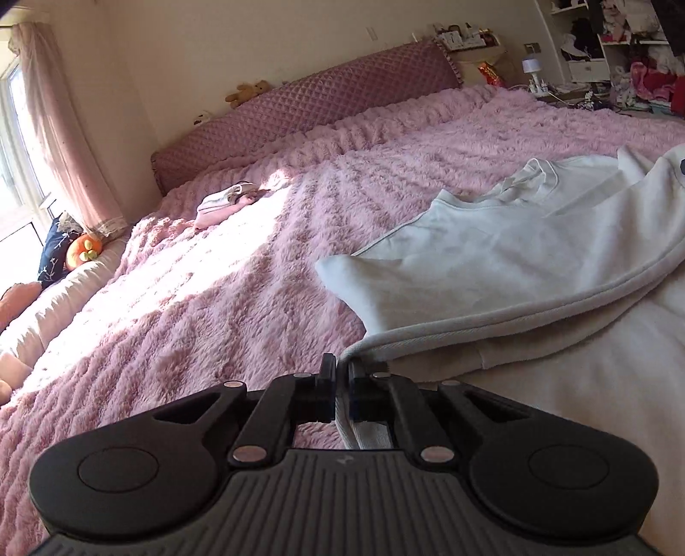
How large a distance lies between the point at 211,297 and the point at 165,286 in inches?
10.25

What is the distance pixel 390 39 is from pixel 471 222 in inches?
83.55

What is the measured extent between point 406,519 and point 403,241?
34.2 cm

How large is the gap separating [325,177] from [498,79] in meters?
1.342

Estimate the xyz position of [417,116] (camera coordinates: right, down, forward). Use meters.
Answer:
(0.352, -0.799, 1.360)

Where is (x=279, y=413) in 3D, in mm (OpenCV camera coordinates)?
(-17, 34, 79)

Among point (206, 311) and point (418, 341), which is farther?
point (206, 311)

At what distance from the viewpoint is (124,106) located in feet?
4.970

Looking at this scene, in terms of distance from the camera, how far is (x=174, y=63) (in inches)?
65.68

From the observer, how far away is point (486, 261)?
259 millimetres

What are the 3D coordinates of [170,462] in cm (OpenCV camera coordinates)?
(-3.6, 3.7, 5.1)

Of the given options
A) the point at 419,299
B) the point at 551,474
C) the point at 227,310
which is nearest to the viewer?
the point at 551,474

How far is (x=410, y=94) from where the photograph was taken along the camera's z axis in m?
1.631

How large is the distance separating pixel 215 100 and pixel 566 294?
2.356 meters

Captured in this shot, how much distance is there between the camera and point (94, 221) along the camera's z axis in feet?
3.695

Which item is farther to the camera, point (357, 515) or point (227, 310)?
point (227, 310)

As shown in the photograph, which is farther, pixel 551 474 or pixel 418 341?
pixel 418 341

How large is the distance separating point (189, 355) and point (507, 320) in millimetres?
317

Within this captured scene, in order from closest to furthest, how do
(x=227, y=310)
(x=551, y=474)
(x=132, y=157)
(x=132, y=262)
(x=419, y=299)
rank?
(x=551, y=474) → (x=419, y=299) → (x=227, y=310) → (x=132, y=262) → (x=132, y=157)

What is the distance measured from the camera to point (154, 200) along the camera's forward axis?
174.6 cm

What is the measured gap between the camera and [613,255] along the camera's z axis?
7.47 inches

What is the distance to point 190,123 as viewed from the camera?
6.225ft

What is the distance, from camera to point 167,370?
0.308 meters
